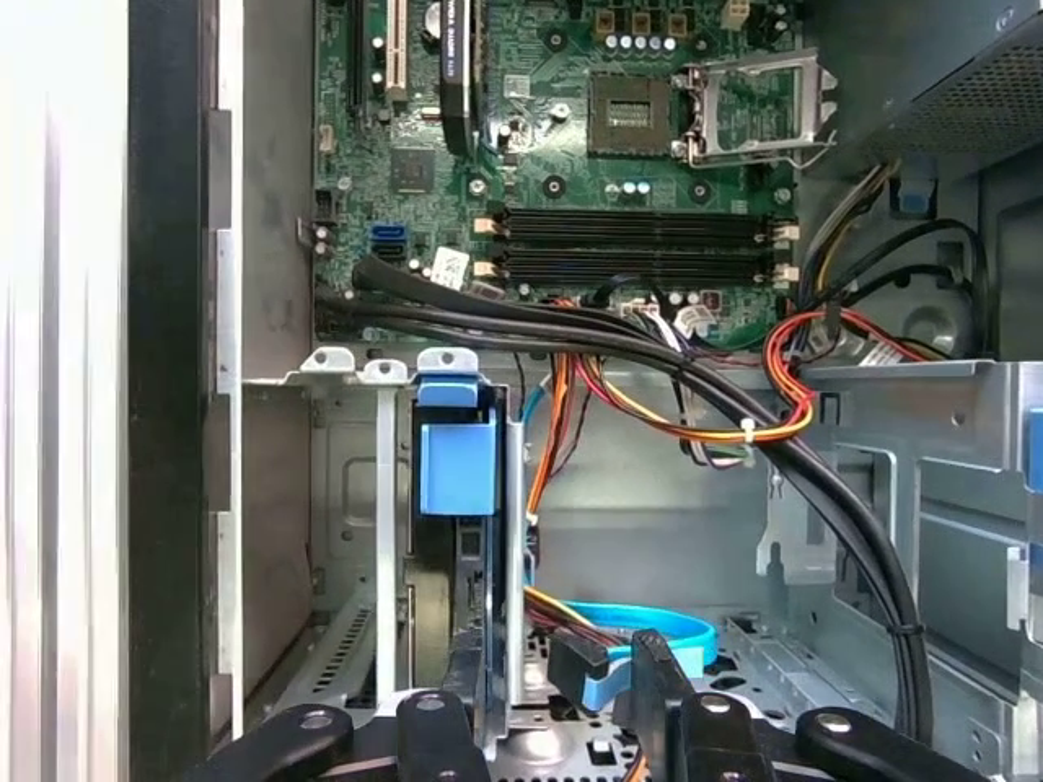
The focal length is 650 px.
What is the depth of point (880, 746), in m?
0.094
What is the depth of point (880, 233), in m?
0.343
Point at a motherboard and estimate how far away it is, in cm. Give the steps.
Pixel: (501, 139)
Edge pixels: (315, 161), (793, 175)
Size in the image = sqrt((793 - 315)**2 + (175 - 161)**2) = 478 px
Real size ~ 24.5 cm
Depth = focal length * real size / size in the image = 650 * 24.5 / 478 = 33.3 cm
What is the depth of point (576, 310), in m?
0.271
